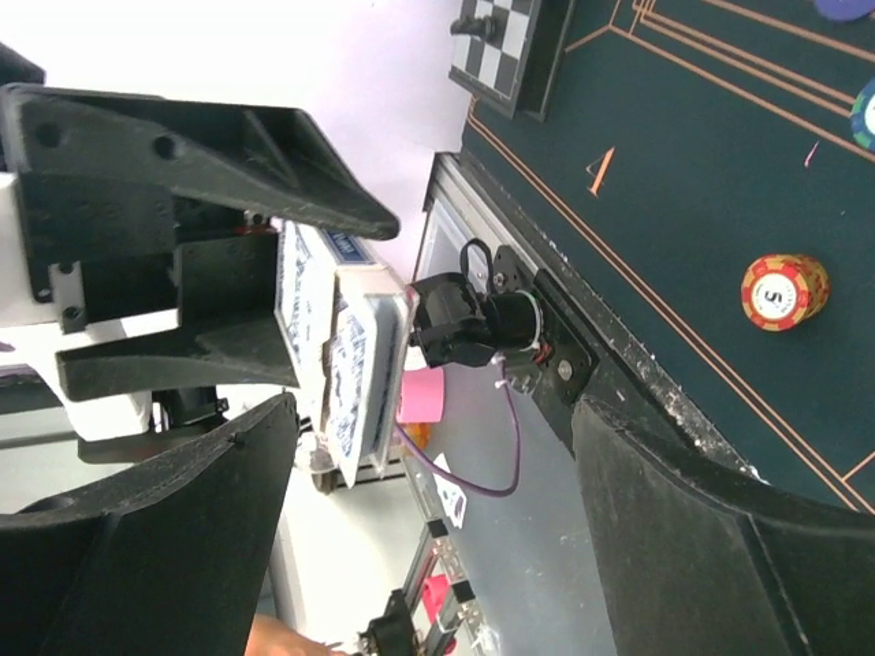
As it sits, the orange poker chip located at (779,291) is 28 millimeters tall.
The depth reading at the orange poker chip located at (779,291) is 306 millimeters.
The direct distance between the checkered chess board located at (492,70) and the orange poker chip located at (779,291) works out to 368 millimeters.
